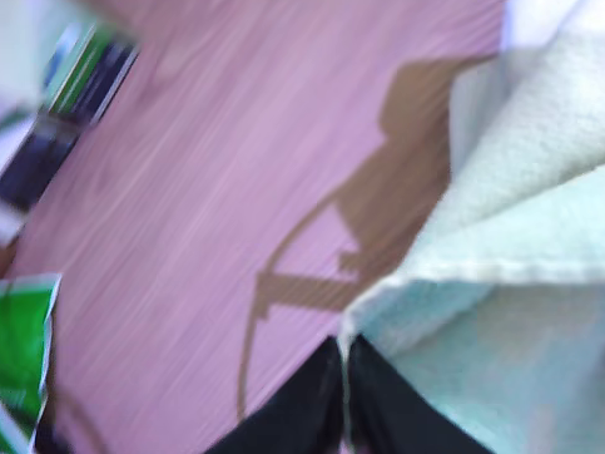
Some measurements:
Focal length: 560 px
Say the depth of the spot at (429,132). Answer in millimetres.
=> 223mm
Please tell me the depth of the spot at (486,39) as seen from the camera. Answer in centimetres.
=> 21.4cm
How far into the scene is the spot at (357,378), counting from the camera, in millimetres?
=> 109mm
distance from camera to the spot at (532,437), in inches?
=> 7.2in
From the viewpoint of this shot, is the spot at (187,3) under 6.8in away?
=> No
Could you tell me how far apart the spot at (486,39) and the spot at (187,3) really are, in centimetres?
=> 15.8cm
